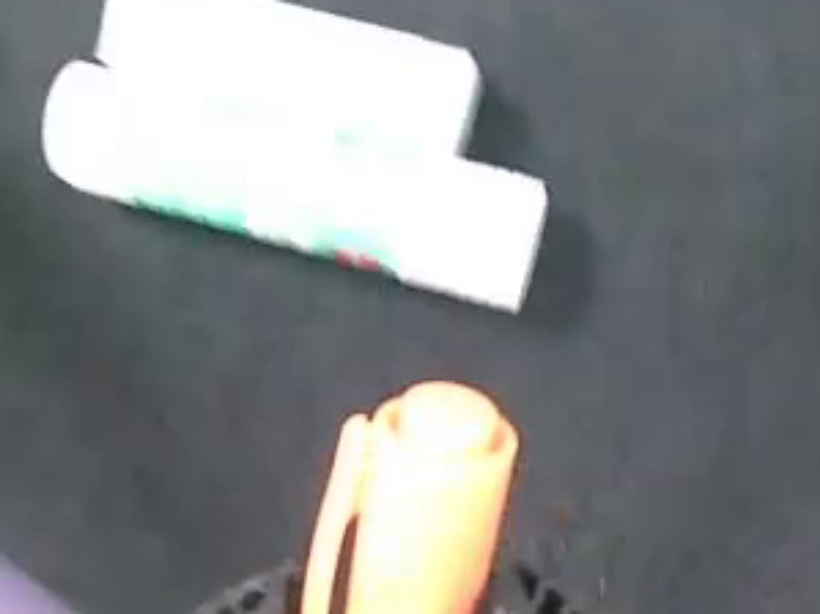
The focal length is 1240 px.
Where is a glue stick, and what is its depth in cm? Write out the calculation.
Pixel: (289, 212)
Endpoints: (45, 118), (535, 248)
Size in the image = sqrt((535 - 45)^2 + (248 - 118)^2) = 507 px
Real size: about 9.0 cm
Depth = focal length * real size / size in the image = 1240 * 9.0 / 507 = 22.0 cm
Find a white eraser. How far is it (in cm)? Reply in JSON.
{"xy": [289, 56], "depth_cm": 22.0}
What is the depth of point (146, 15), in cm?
22.2
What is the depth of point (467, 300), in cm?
22.0
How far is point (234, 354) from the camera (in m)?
0.225
